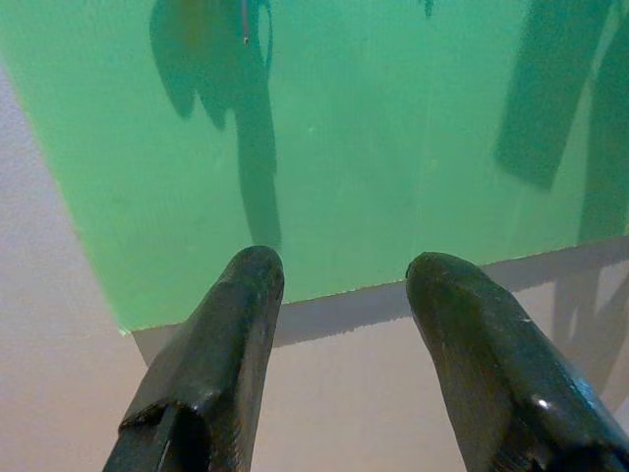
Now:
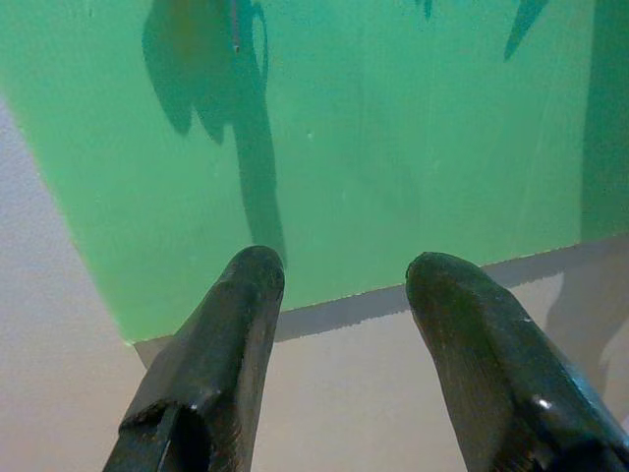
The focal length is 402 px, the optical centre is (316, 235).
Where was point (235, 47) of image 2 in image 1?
[240, 39]
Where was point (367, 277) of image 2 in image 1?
[363, 274]
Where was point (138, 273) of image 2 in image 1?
[136, 261]
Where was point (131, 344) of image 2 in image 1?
[128, 333]
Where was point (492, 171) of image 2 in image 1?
[490, 172]
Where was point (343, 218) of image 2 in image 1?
[341, 213]
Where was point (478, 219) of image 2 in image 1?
[474, 220]
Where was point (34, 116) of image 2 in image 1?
[40, 99]
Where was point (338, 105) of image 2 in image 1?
[339, 100]
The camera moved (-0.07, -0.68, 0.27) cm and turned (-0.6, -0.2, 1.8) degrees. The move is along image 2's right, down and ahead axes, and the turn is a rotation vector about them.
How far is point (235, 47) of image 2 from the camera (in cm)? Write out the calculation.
Same point in image 1: (240, 39)
Lens distortion: small
Without the rotation = (240, 39) rotated by (0.6, 0.2, -1.8) degrees = (235, 36)
Shift in y = 36 - 47 = -11 px
Pixels from centre = 36 - 235 = -199 px
Depth = (focal length * move down - pixels from centre * move ahead) / shift = (402 * (-0.68) - (-199) * 0.27) / (-11) = (-273.36 - (-53.73)) / (-11) = -219.63 / (-11) = 20.0 cm
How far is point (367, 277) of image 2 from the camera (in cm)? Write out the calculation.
Same point in image 1: (363, 274)
Lens distortion: small
Without the rotation = (363, 274) rotated by (0.6, 0.2, -1.8) degrees = (366, 268)
Shift in y = 268 - 277 = -9 px, too small to triangulate
Depth ≈ 30.4 cm
